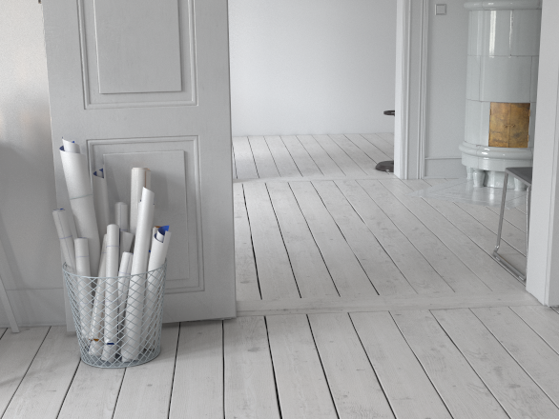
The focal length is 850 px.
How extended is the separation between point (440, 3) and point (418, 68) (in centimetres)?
49

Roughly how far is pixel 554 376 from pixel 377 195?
10.3 ft

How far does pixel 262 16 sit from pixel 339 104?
1.23 metres

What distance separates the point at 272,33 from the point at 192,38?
5.92 m

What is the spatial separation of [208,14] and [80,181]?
779mm

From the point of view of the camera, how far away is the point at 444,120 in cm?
647

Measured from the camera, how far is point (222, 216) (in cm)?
334

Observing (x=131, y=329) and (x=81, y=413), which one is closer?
(x=81, y=413)

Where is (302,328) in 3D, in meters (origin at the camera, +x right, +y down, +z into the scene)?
(0.09, 0.47, 3.37)

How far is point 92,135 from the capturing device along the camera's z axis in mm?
3162

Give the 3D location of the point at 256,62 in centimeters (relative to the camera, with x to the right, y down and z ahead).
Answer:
(-25, -156, 902)

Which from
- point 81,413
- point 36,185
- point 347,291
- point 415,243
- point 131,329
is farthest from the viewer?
point 415,243

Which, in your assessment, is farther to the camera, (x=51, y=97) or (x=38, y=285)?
(x=38, y=285)

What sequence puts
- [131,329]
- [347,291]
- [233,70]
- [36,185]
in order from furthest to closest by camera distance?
[233,70], [347,291], [36,185], [131,329]

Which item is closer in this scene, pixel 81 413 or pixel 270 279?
pixel 81 413

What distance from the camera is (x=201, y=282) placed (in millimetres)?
3379

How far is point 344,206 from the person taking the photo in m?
5.60

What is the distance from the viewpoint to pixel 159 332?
310cm

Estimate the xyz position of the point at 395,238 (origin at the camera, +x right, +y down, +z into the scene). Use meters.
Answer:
(0.65, 0.16, 4.74)

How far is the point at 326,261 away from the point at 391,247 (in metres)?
0.44

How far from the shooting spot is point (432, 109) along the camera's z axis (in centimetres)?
645

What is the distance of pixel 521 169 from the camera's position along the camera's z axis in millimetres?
4243

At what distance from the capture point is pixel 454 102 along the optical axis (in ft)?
21.1
